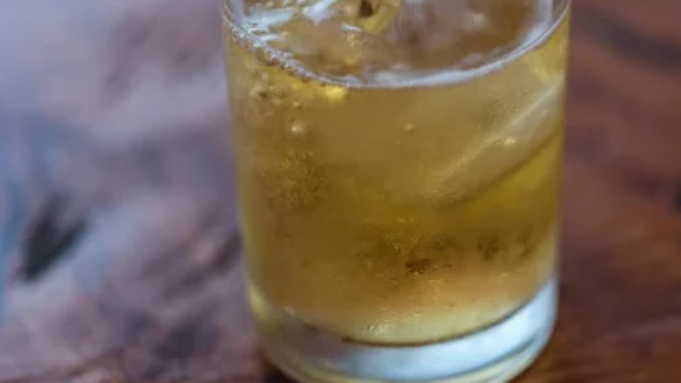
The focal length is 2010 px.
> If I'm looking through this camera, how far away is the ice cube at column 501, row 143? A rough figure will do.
The estimated depth of the ice cube at column 501, row 143 from the camera is 0.38 metres.
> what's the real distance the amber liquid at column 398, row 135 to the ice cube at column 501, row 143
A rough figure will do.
The amber liquid at column 398, row 135 and the ice cube at column 501, row 143 are 0.02 metres apart.
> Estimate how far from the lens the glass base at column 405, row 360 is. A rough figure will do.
In this image, the depth of the glass base at column 405, row 360 is roughly 0.39 metres.
